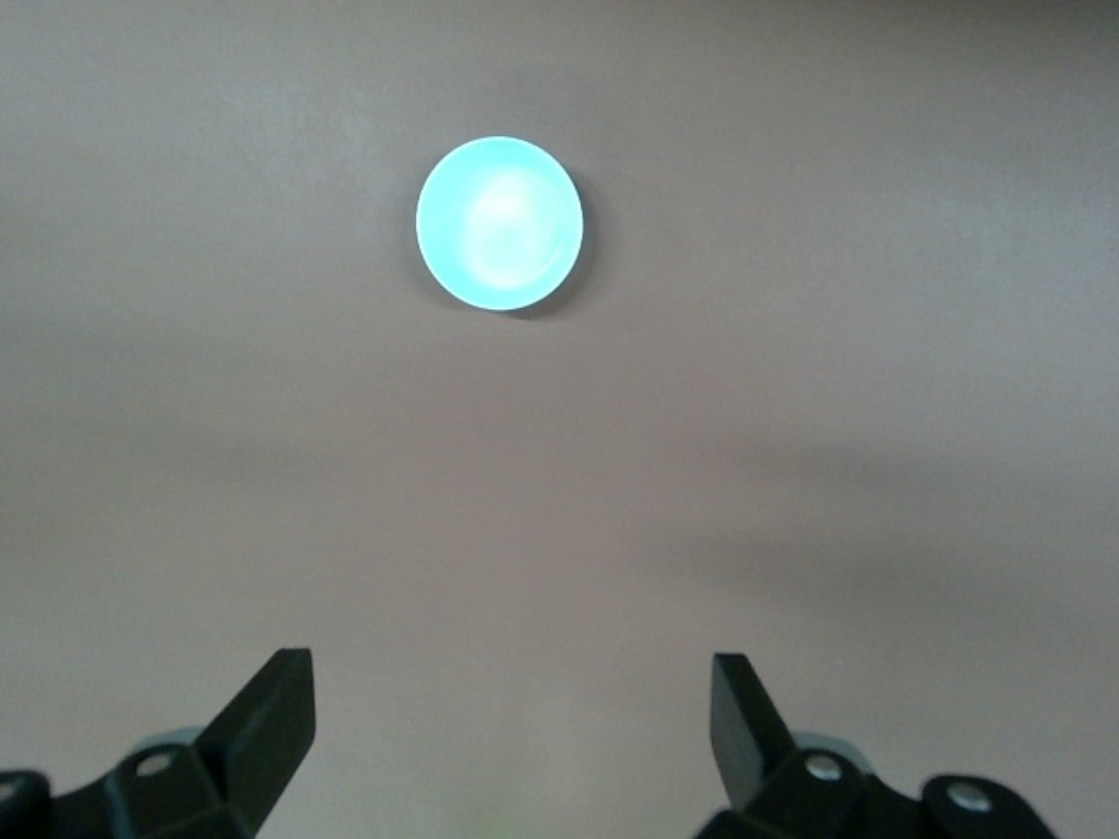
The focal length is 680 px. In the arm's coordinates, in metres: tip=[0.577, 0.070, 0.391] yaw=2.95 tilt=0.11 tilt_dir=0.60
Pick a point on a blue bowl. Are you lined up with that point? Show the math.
Blue bowl: at (499, 214)
Where the gripper would land: (583, 402)
Gap right in the image ≈ -0.063 m
Gap up in the image ≈ 0.147 m
Image right, in the arm's axes = (cos(yaw), sin(yaw)) = (cos(2.95), sin(2.95)) = (-0.982, 0.190)
Image up, in the arm's axes = (-sin(yaw), cos(yaw)) = (-0.190, -0.982)
Move = gap right · image right + gap up · image up = -0.063 · (-0.982, 0.190) + 0.147 · (-0.190, -0.982) = (0.034, -0.156) m
Goal = tip + move = (0.577, 0.070) + (0.034, -0.156) = (0.611, -0.086) m
Length of the move = √(0.034² + (-0.156)²) = 0.160 m
Lined up (within 0.02 m)? 0.160 ≥ 0.02, so no
